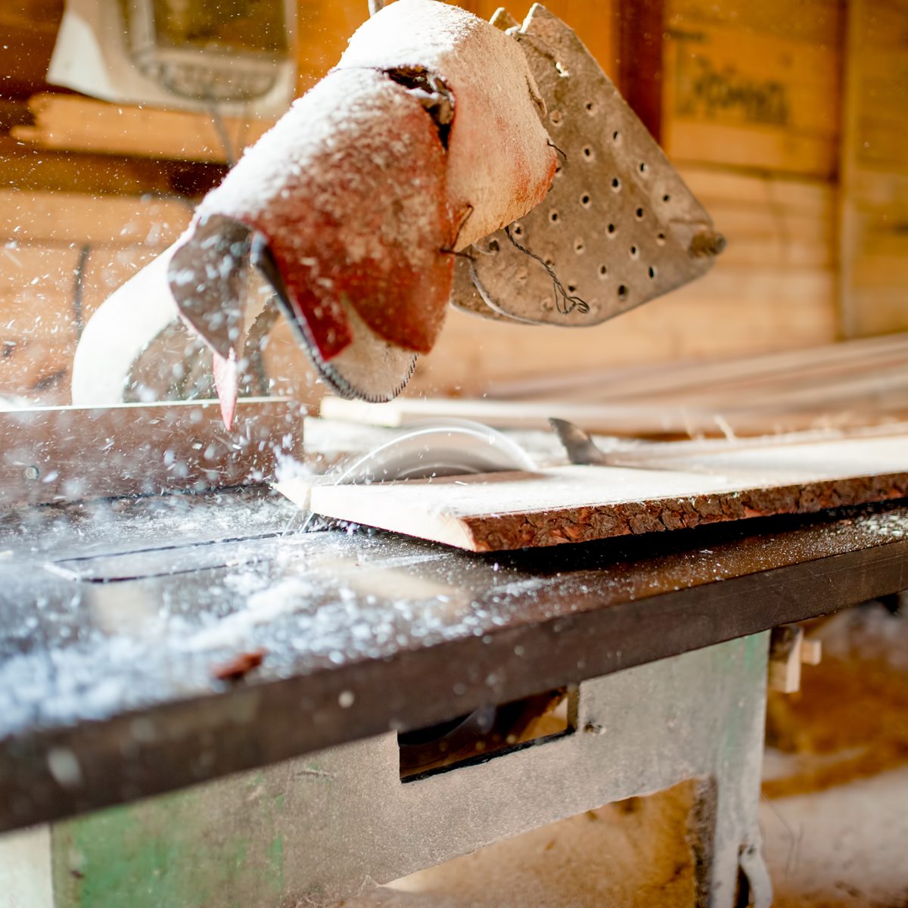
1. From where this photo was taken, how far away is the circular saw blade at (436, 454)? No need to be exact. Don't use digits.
one hundred eighty-one centimetres
